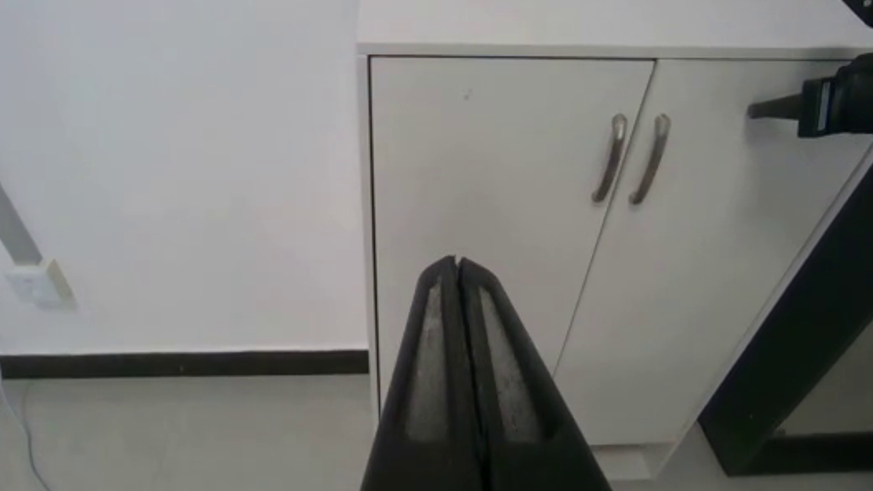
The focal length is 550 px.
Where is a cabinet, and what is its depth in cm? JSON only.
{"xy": [515, 192], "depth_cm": 60.3}
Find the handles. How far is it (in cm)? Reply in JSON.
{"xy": [653, 162], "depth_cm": 58.6}
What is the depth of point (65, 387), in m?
1.250
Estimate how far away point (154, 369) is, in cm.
125.8
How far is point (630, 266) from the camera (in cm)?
70.6
